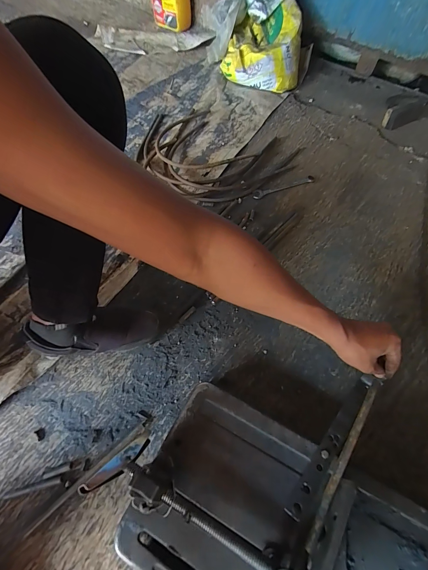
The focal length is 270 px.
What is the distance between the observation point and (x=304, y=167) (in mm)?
824

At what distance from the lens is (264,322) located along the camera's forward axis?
0.599 meters

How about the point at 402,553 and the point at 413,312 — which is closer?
the point at 402,553

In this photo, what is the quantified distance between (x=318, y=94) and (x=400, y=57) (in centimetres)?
29.4

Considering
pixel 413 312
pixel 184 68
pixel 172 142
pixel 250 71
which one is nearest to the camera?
pixel 413 312

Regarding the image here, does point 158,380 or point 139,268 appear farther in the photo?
point 139,268

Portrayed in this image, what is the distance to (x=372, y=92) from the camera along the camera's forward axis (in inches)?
39.11

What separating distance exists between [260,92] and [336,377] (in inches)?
40.36

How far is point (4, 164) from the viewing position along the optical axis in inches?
6.64

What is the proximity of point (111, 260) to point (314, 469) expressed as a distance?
23.22 inches

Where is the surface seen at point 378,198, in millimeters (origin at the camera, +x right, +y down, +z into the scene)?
(452, -238, 756)

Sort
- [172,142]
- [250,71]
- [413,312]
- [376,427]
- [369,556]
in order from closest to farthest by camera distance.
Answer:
[369,556] → [376,427] → [413,312] → [172,142] → [250,71]

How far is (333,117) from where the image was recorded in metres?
0.922

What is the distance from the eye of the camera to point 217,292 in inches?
12.58

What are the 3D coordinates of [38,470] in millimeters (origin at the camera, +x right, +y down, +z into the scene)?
(-299, 317, 468)

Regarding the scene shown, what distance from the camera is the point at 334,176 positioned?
2.670 feet

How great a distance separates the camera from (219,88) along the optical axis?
3.430ft

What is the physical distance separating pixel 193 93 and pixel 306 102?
0.420 meters

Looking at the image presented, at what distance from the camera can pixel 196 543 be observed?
1.206 ft

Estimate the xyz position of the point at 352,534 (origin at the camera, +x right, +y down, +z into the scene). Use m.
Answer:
(0.187, 0.338, 0.371)

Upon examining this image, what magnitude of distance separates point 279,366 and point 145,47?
1.426 metres

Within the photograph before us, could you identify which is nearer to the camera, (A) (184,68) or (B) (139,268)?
(B) (139,268)

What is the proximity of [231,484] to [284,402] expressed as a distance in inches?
6.81
